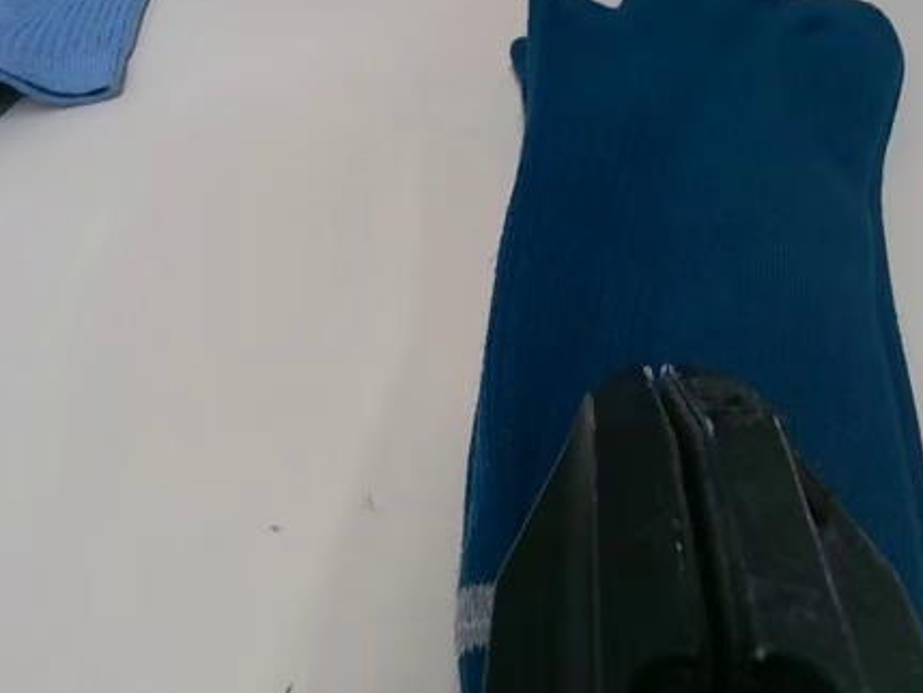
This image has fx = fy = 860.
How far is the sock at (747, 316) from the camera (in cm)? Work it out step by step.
Physical span ≈ 7.2 cm
Opposite edges: (490, 333), (891, 307)
Span in the image = √((891 - 490)² + (333 - 307)²) = 402 px
Depth = focal length · physical span / span in the image = 860 · 7.2 / 402 = 15.4 cm
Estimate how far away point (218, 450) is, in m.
0.158
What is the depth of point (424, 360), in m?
0.164
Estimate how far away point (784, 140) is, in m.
0.176
